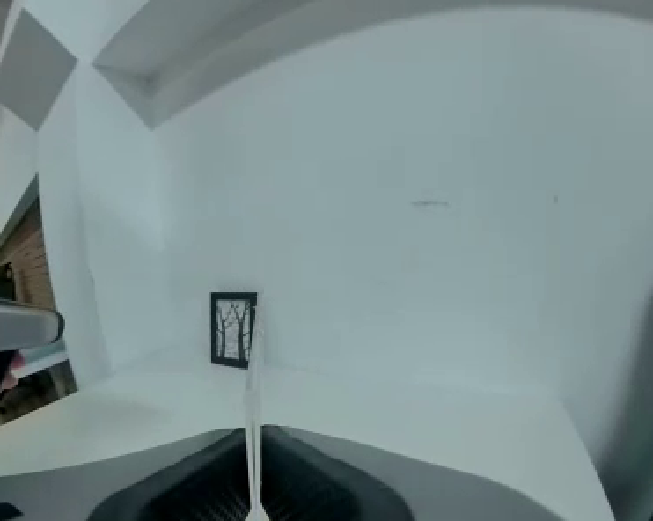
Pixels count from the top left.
Could you estimate how far the spot at (368,365) is from the camera?
a) 66.7 centimetres
b) 43.4 centimetres
b) 43.4 centimetres
Give me the depth of the spot at (416,199).
a) 19.5 centimetres
b) 39.0 centimetres
b) 39.0 centimetres
what is distance of the spot at (377,271) to the camera
a) 41.8 centimetres
b) 21.3 centimetres
c) 82.0 centimetres
a) 41.8 centimetres
Range to the spot at (375,286)?
a) 42.1 centimetres
b) 15.4 centimetres
c) 25.5 centimetres
d) 69.6 centimetres
a) 42.1 centimetres
The spot at (440,328) — depth?
a) 82.0 centimetres
b) 18.8 centimetres
c) 39.3 centimetres
d) 171.3 centimetres
c) 39.3 centimetres
Is the camera more than 90 centimetres away from the spot at (384,389)?
a) Yes
b) No
b) No
